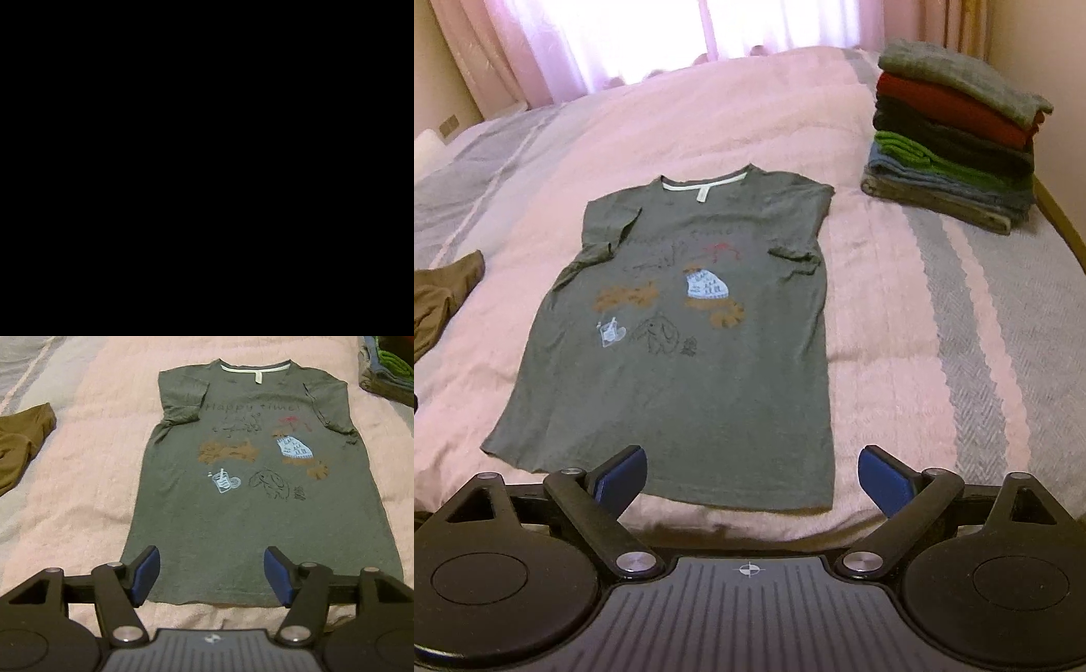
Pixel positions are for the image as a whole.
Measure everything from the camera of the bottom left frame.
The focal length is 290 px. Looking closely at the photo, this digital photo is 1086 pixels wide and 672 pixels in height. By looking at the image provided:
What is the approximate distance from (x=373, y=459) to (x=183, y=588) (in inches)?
17.97

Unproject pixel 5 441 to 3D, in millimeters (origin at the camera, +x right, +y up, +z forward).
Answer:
(-523, 148, 585)

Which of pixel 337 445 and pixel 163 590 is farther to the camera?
pixel 337 445

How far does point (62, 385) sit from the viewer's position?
0.72 metres

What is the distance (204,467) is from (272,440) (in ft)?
0.49

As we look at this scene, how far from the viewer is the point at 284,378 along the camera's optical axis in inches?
26.03

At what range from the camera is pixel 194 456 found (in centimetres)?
54.4

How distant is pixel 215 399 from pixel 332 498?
1.164ft

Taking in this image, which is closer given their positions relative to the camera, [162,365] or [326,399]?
[326,399]

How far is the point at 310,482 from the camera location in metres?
0.49

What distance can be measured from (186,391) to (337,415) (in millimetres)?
365

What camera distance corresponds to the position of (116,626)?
0.214 feet

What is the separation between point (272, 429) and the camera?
0.57m

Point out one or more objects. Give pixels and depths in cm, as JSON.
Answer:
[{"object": "soft matt cotton T-shirt", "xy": [255, 514], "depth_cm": 47.2}]

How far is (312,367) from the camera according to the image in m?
0.69

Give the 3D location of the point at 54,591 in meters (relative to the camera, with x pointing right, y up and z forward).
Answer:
(-0.047, -0.028, 0.077)

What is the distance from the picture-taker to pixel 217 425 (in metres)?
0.59

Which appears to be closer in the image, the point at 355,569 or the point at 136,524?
the point at 355,569
